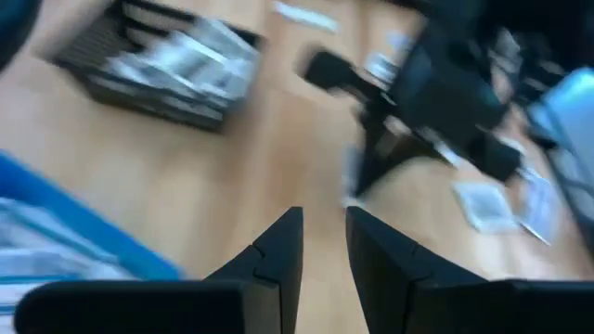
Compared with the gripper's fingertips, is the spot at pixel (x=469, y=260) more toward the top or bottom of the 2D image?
Bottom.
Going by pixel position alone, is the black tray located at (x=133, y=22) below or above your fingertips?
Above.
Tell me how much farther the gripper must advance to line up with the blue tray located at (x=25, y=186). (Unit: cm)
~7.8 centimetres.
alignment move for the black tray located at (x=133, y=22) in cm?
18.1 centimetres to the left; 9.3 centimetres up.
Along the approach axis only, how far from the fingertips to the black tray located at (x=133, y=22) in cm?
~24.1 centimetres.
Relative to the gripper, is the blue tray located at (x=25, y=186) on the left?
Yes.
